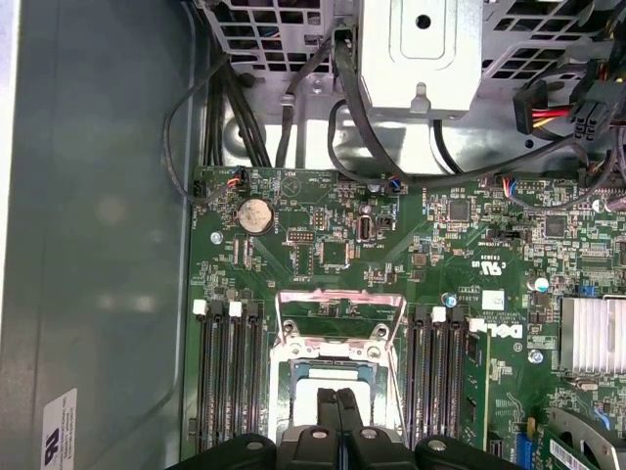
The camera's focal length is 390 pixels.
### camera to the coin battery @ [255, 212] distance pls
(in inches) Reply in plain English.
Roughly 9.1 inches from the viewpoint.

### Estimate the true distance between the surface at [576, 93] and the cpu cover @ [339, 293]. (in inches) Reply in plain English.
6.2 inches

### Distance, the surface at [126, 34] to the coin battery @ [255, 212] (inches)? Reply in plain English.
Somewhere around 4.3 inches.

### camera to the cpu cover @ [339, 293] distance pls
(in inches) Reply in plain English.
It's about 9.2 inches away.

### The surface at [576, 93] is further than the surface at [126, 34] by how much (inches)? Reply in plain English.
It's 1.0 inches farther away.

